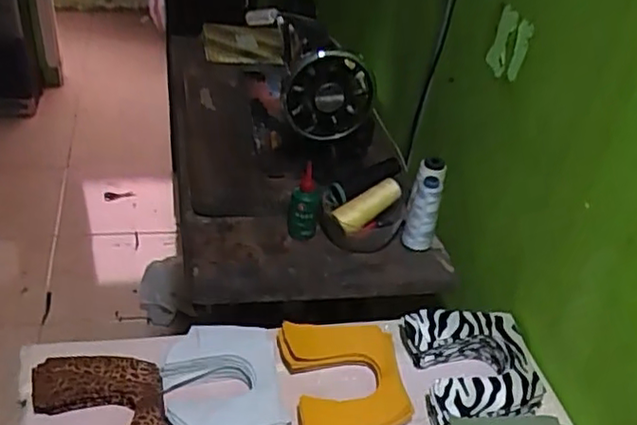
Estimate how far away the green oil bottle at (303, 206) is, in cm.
91.9
